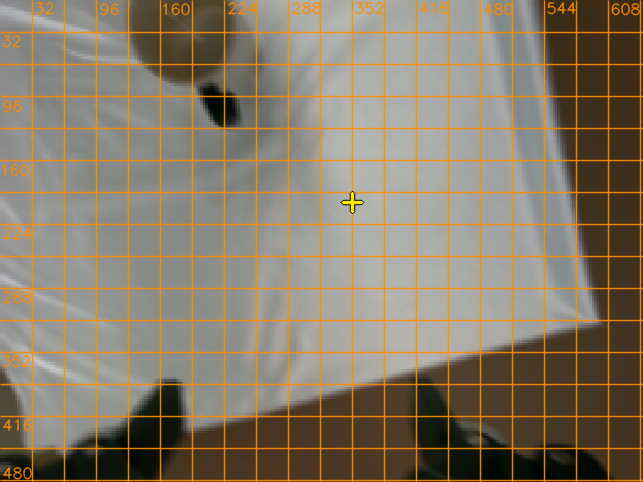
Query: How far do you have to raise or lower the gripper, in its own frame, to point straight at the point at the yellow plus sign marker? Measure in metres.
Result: up by 0.073
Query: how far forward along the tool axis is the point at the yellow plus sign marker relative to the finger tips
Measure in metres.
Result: 0.266
